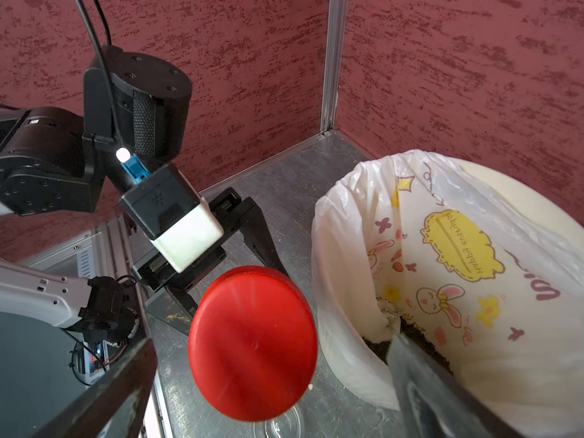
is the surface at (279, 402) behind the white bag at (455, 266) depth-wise no
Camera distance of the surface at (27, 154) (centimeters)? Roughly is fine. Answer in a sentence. The z-distance from the camera to the surface at (27, 154) is 16 centimeters.
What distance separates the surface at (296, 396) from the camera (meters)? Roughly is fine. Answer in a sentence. From the lens, the surface at (296, 396) is about 0.12 meters away.
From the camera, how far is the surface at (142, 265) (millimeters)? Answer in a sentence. The surface at (142, 265) is at a depth of 182 millimeters.
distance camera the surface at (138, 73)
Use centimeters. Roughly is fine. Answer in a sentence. Seen from the camera, the surface at (138, 73) lies at a depth of 16 centimeters.
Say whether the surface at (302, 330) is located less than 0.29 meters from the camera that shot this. yes
